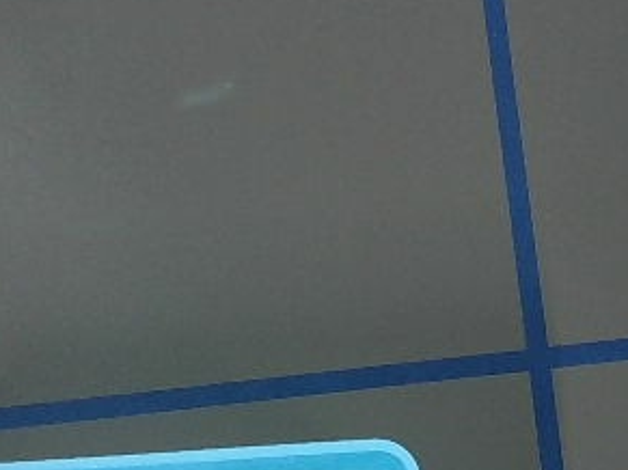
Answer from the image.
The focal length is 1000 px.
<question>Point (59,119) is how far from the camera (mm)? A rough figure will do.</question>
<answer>500</answer>
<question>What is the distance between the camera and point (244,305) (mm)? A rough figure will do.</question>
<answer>469</answer>
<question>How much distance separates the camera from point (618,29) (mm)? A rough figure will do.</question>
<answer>473</answer>
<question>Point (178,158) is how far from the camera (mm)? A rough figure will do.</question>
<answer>488</answer>
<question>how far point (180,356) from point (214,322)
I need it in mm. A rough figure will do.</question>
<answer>22</answer>
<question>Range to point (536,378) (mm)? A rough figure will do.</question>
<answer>443</answer>
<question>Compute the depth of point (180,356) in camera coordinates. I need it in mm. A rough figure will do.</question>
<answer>467</answer>
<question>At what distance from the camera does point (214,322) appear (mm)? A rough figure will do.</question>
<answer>469</answer>
